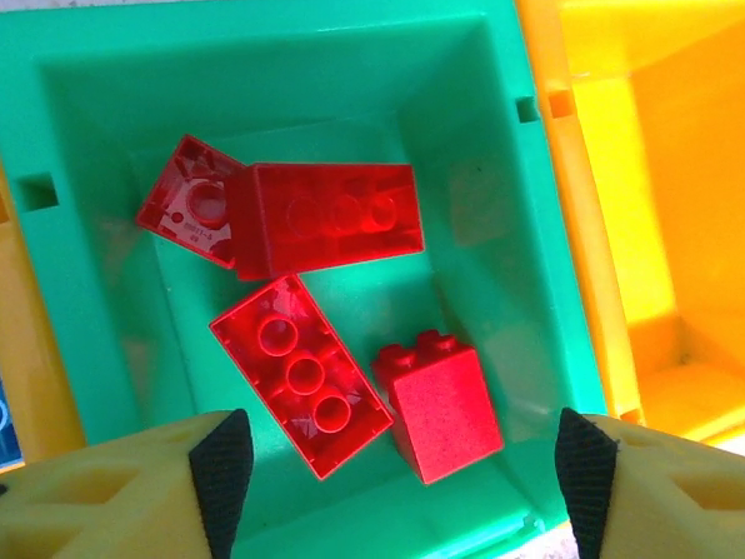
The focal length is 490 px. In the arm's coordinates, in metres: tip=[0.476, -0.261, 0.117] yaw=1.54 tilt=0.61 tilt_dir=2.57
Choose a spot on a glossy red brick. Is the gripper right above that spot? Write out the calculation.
Glossy red brick: pixel (301, 218)
Going straight down, the gripper lands at: (331, 368)
Error right in the picture ≈ -0.012 m
Error up in the picture ≈ 0.048 m
Picture right, in the arm's axes = (cos(yaw), sin(yaw)) = (cos(1.54), sin(1.54)) = (0.031, 1.000)
Picture up, in the arm's axes = (-sin(yaw), cos(yaw)) = (-1.000, 0.031)
Move = error right × picture right + error up × picture up = -0.012 × (0.031, 1.000) + 0.048 × (-1.000, 0.031) = (-0.048, -0.011) m
New position = tip + move = (0.476, -0.261) + (-0.048, -0.011) = (0.428, -0.272) m
Length of the move = √((-0.048)² + (-0.011)²) = 0.049 m
Lined up (within 0.02 m)? 0.049 ≥ 0.02, so no
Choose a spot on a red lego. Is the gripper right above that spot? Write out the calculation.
Red lego: pixel (281, 343)
Going straight down, the gripper lands at: (331, 368)
Error right in the picture ≈ -0.016 m
Error up in the picture ≈ 0.009 m
Picture right, in the arm's axes = (cos(yaw), sin(yaw)) = (cos(1.54), sin(1.54)) = (0.031, 1.000)
Picture up, in the arm's axes = (-sin(yaw), cos(yaw)) = (-1.000, 0.031)
Move = error right × picture right + error up × picture up = -0.016 × (0.031, 1.000) + 0.009 × (-1.000, 0.031) = (-0.009, -0.016) m
New position = tip + move = (0.476, -0.261) + (-0.009, -0.016) = (0.467, -0.277) m
Length of the move = √((-0.009)² + (-0.016)²) = 0.018 m
Lined up (within 0.02 m)? 0.018 < 0.02, so yes
